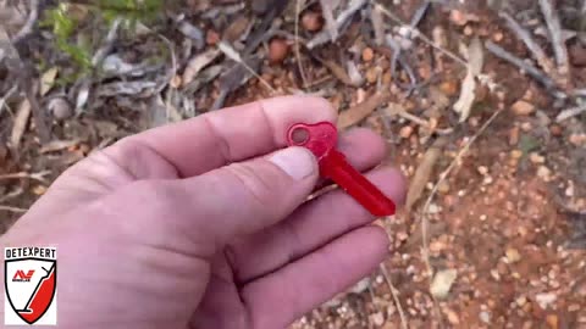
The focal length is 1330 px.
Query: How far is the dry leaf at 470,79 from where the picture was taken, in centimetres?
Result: 112.6
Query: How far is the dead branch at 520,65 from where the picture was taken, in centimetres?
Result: 111.8
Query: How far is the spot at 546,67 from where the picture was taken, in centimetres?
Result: 111.5
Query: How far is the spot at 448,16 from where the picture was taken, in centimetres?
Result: 114.1
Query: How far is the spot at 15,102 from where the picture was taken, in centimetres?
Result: 120.2
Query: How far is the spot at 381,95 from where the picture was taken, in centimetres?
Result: 114.2
